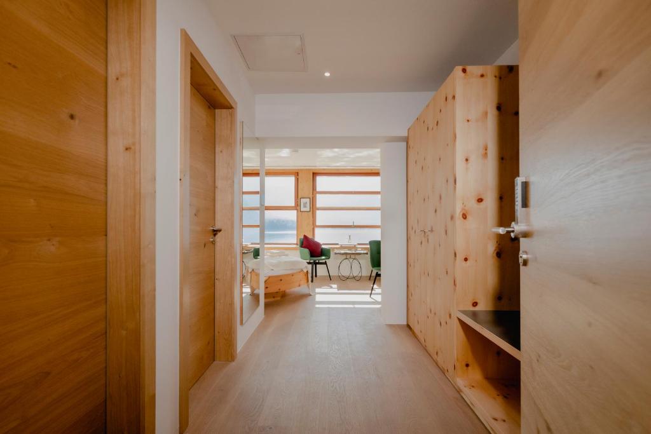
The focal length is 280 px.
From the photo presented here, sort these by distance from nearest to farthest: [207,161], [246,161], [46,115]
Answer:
1. [46,115]
2. [207,161]
3. [246,161]

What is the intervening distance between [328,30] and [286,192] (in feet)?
16.1

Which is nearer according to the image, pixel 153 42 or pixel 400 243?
pixel 153 42

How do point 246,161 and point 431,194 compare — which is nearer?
point 431,194

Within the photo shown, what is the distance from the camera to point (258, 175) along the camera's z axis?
3.19 metres

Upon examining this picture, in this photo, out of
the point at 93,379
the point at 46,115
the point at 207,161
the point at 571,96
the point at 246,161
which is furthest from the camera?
the point at 246,161

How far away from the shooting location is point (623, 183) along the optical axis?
57 centimetres

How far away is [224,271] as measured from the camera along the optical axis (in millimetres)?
2348

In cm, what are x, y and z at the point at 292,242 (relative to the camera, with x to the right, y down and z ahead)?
(-79, 61, 685)

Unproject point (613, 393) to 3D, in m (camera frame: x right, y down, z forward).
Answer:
(0.60, 0.37, 0.60)

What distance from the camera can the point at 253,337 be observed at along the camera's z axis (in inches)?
111

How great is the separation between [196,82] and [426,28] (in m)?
1.75

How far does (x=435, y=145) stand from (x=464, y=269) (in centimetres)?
103

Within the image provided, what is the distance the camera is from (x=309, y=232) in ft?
22.3

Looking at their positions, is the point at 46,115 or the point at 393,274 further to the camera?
the point at 393,274

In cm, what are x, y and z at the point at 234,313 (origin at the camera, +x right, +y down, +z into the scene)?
(-75, 80, 235)

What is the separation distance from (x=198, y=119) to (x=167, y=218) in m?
0.99

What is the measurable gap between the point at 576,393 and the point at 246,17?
2.60 meters

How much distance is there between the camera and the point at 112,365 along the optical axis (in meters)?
1.17

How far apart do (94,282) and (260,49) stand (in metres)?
2.15

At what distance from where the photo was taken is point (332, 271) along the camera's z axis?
649 centimetres

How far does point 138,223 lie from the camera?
1.17m

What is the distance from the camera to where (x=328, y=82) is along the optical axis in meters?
3.03
